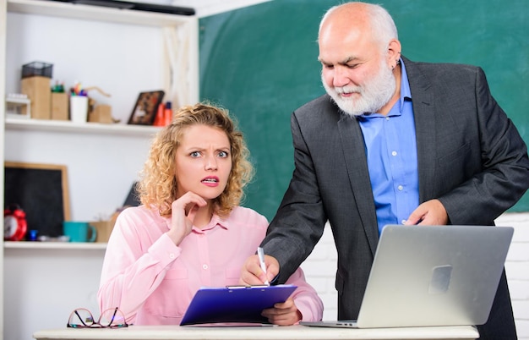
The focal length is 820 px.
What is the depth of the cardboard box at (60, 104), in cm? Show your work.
Edges: (59, 92), (59, 120)
Physical span: about 15.0 cm
Span in the image = 120 - 92 = 28 px
Distance = focal length * physical span / span in the image = 820 * 15.0 / 28 = 439.3 cm
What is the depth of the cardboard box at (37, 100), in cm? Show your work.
Edges: (35, 76), (35, 118)
Physical span: about 22.8 cm
Span in the image = 118 - 76 = 42 px
Distance = focal length * physical span / span in the image = 820 * 22.8 / 42 = 445.1 cm
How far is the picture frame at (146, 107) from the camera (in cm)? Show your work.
Edges: (127, 123), (163, 91)
Physical span: about 27.6 cm
Span in the image = sqrt((163 - 127)^2 + (123 - 91)^2) = 48 px
Distance = focal length * physical span / span in the image = 820 * 27.6 / 48 = 471.5 cm
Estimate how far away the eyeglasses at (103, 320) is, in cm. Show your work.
Edges: (66, 325), (128, 324)
Physical span: about 13.3 cm
Span in the image = sqrt((128 - 66)^2 + (325 - 324)^2) = 62 px
Distance = focal length * physical span / span in the image = 820 * 13.3 / 62 = 175.9 cm
